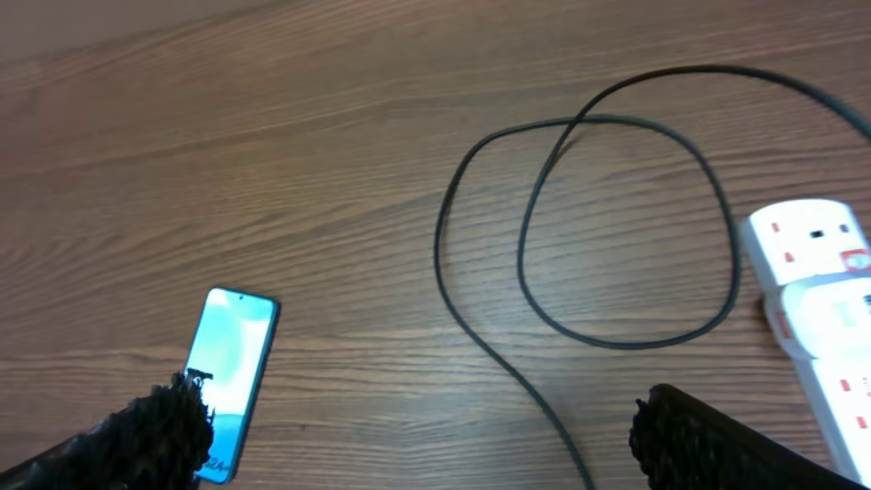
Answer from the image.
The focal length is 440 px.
**Sideways distance, fingertips to the white adapter at (803, 237)?
(A) left: 0.26 m (B) right: 0.26 m**
(B)

**Is the white adapter at (803, 237) still farther away than 0.4 m along the line the tool tip is pointing?
(A) Yes (B) No**
(B)

